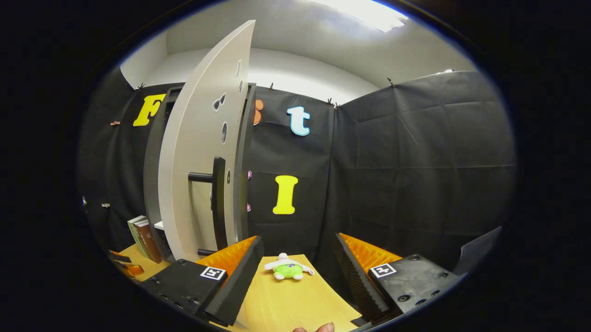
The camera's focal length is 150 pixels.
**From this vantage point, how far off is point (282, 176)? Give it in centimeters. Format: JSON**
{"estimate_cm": 105.2}

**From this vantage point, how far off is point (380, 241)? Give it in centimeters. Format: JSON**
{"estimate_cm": 67.6}

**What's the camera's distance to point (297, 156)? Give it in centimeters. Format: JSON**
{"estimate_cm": 110.4}

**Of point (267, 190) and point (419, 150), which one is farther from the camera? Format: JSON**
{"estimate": "point (267, 190)"}

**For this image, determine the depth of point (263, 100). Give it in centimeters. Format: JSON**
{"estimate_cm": 101.7}

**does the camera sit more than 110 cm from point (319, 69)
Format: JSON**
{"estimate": true}

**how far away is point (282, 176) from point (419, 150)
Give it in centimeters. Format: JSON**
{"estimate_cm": 90.3}

